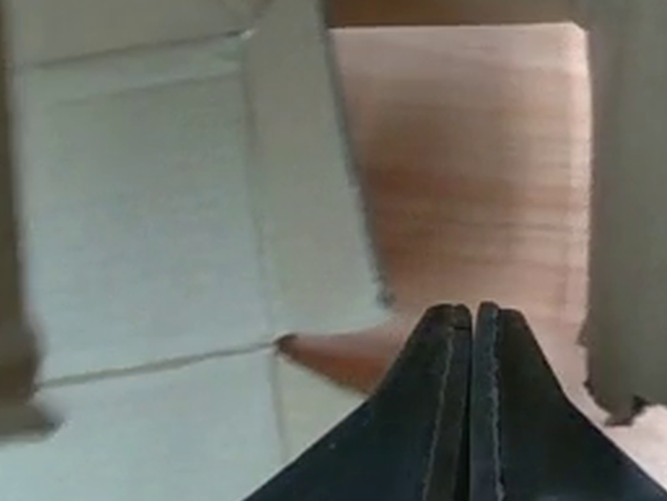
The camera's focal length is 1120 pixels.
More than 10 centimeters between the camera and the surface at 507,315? Yes
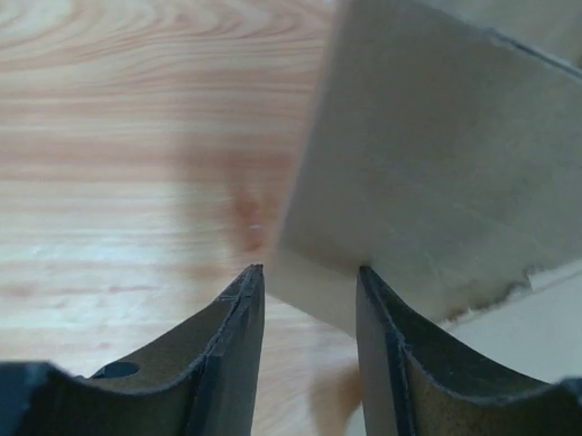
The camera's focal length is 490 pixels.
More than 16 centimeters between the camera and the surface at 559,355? Yes
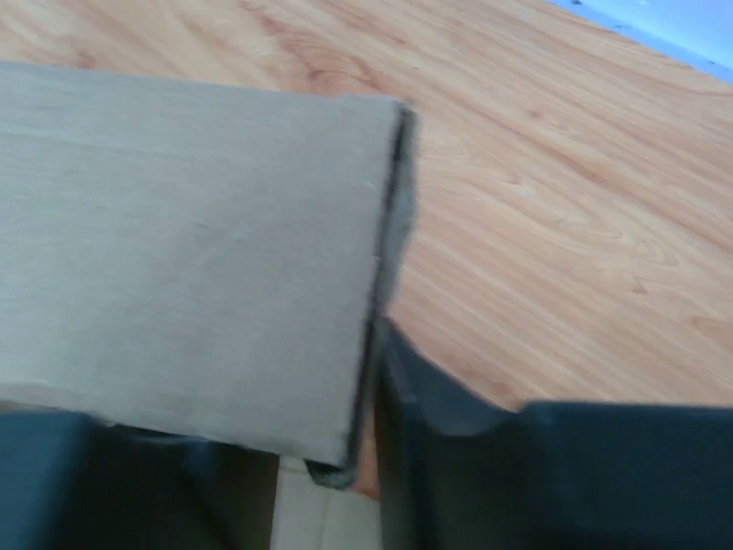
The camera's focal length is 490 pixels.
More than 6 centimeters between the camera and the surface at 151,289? Yes
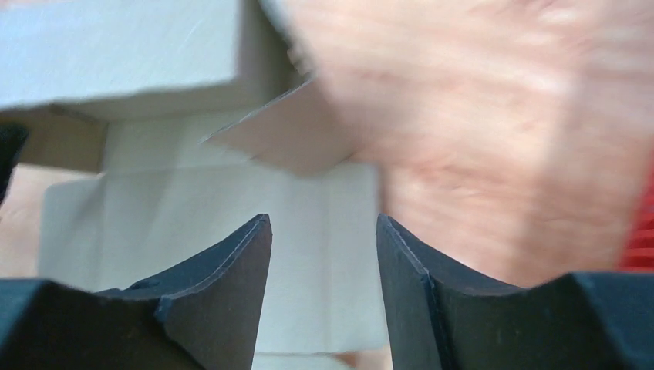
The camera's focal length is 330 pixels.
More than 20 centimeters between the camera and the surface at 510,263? Yes
